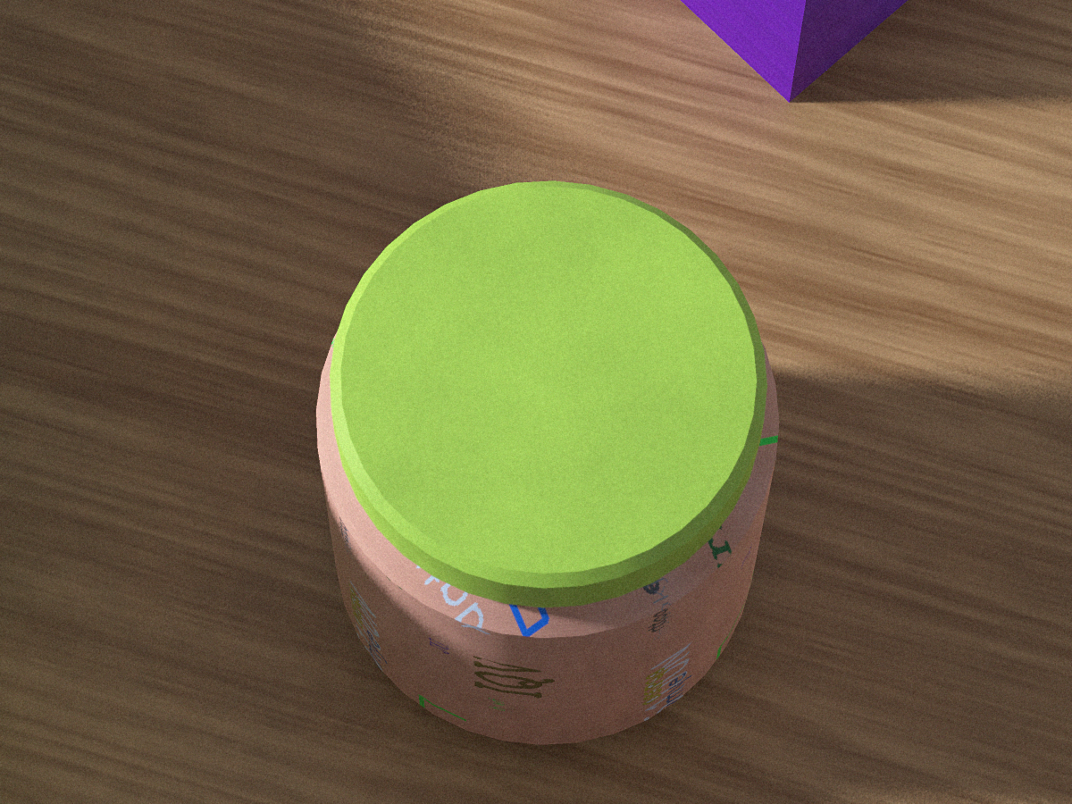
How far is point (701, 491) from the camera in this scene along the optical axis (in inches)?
23.95

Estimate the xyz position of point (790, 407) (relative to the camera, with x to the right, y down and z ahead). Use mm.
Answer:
(52, 1, 717)

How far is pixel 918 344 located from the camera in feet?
2.37

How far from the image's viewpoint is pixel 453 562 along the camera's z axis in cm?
60.5

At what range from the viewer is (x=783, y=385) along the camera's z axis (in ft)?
2.36

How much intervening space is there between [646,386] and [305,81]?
0.520ft

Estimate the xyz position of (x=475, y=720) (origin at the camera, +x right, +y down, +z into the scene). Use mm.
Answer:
(-12, 61, 677)

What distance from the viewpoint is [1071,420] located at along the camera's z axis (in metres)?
0.72

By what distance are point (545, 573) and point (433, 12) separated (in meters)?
0.19

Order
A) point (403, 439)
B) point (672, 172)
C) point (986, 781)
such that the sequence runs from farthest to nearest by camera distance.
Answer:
point (672, 172) → point (986, 781) → point (403, 439)

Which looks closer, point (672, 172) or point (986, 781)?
point (986, 781)

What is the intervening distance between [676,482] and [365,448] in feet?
0.18

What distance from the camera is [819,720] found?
27.29 inches

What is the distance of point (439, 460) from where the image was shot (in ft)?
2.00

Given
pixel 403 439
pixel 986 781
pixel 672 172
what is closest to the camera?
pixel 403 439

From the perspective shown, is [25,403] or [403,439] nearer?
[403,439]

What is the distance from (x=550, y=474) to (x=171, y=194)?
0.16 m

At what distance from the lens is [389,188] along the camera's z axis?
0.73 m

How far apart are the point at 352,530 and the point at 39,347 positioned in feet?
0.40

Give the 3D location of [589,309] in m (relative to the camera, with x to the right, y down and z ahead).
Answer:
(0.009, -0.016, 0.621)

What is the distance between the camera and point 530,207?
628 millimetres

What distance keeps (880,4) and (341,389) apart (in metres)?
0.18

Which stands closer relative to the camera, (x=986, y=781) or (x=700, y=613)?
(x=700, y=613)
